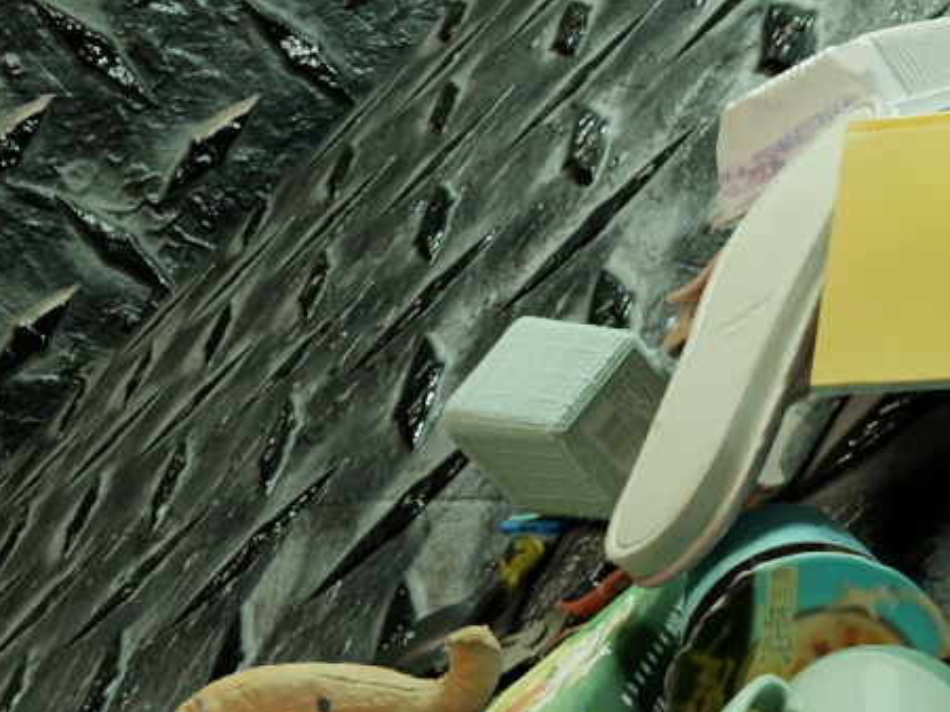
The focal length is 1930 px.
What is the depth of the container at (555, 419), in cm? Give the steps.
Edges: (441, 413), (655, 413)
Physical span ≈ 12.0 cm
Span in pixels = 655 − 441 = 214 px
Depth = focal length × physical span ÷ span in pixels = 1930 × 12.0 ÷ 214 = 108.2 cm
